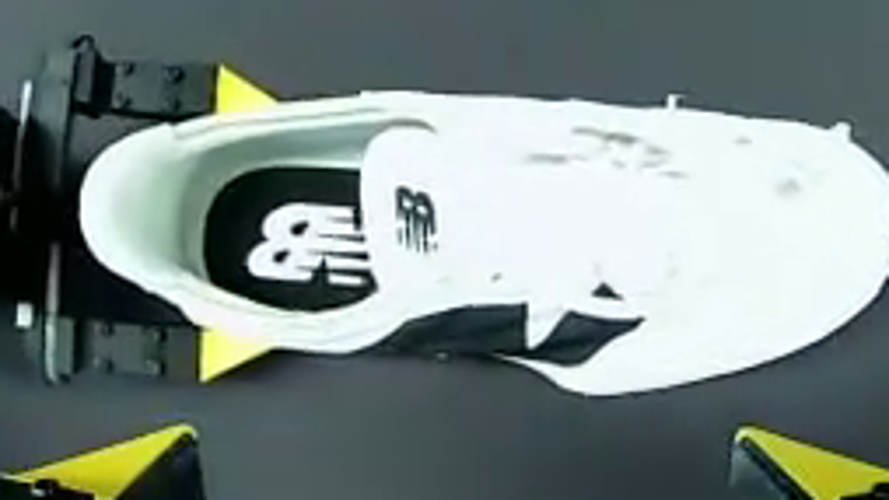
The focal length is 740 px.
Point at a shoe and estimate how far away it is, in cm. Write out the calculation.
Location: (614, 250)
Edges: (482, 355), (499, 100)
Size in the image = sqrt((499 - 482)^2 + (355 - 100)^2) = 256 px
True size ≈ 8.3 cm
Depth = focal length * true size / size in the image = 740 * 8.3 / 256 = 24.0 cm
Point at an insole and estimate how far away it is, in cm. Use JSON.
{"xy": [288, 250], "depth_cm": 27.0}
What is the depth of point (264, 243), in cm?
27.0
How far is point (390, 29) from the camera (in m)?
0.325
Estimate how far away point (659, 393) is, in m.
0.291
